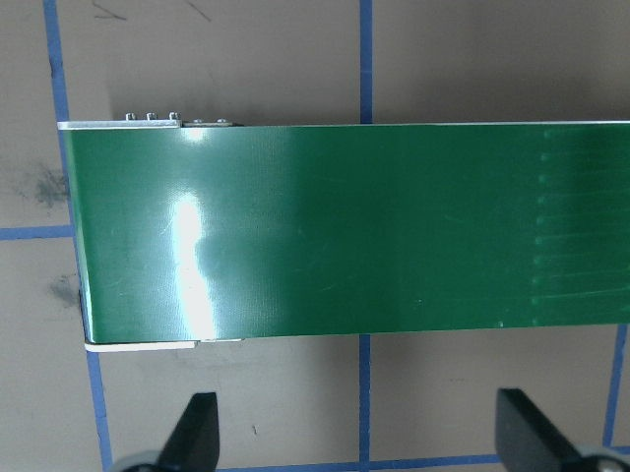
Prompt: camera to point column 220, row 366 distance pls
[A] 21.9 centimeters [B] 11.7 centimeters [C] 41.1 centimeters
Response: C

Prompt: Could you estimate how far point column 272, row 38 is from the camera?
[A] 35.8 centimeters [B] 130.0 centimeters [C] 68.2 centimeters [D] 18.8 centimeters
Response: A

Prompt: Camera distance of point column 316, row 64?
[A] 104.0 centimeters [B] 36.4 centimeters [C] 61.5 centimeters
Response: B

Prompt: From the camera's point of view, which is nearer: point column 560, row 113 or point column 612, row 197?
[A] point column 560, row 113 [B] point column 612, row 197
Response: B

